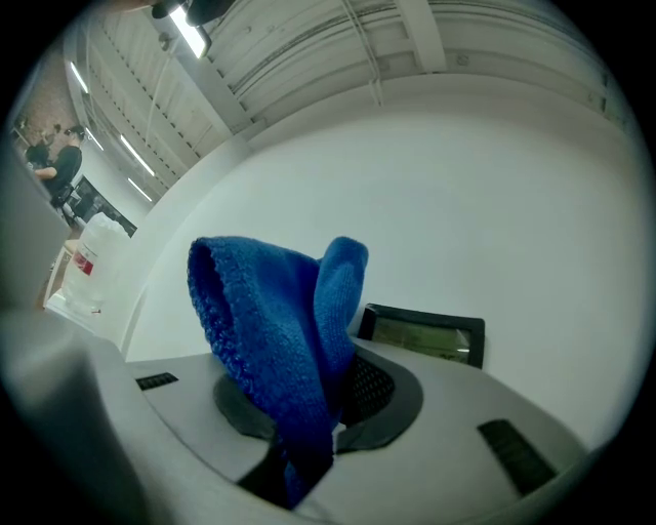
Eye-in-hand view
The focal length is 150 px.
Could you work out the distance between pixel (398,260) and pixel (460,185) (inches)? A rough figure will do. 5 in
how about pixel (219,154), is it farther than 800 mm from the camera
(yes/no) yes
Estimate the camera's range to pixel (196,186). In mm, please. 1010 mm
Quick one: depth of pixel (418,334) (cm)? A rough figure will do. 8 cm
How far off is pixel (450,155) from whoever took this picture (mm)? 179 mm
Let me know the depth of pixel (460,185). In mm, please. 141 mm
